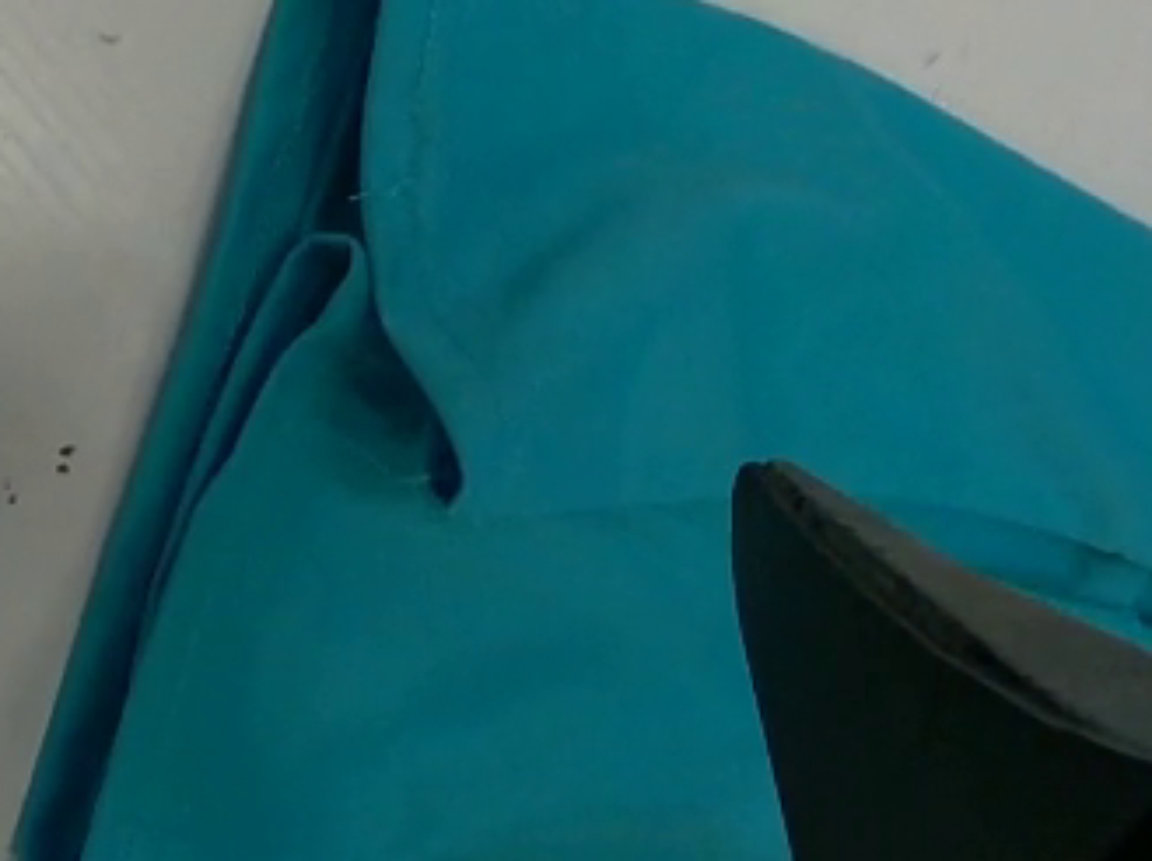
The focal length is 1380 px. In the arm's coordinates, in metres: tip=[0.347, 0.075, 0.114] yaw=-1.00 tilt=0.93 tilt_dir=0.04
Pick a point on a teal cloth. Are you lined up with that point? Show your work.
Teal cloth: pixel (576, 239)
Where the gripper would land if lowered straight down: (57, 362)
Offset right in the picture ≈ 0.096 m
Offset up in the picture ≈ 0.019 m
Picture right, in the arm's axes = (cos(yaw), sin(yaw)) = (cos(-1.00), sin(-1.00)) = (0.540, -0.841)
Picture up, in the arm's axes = (-sin(yaw), cos(yaw)) = (0.841, 0.540)
Move = offset right * picture right + offset up * picture up = 0.096 * (0.540, -0.841) + 0.019 * (0.841, 0.540) = (0.068, -0.070) m
Target = tip + move = (0.347, 0.075) + (0.068, -0.070) = (0.415, 0.005) m
Distance to move = sqrt(0.068^2 + (-0.070)^2) = 0.098 m
Lined up (within 0.02 m)? 0.098 >= 0.02, so no
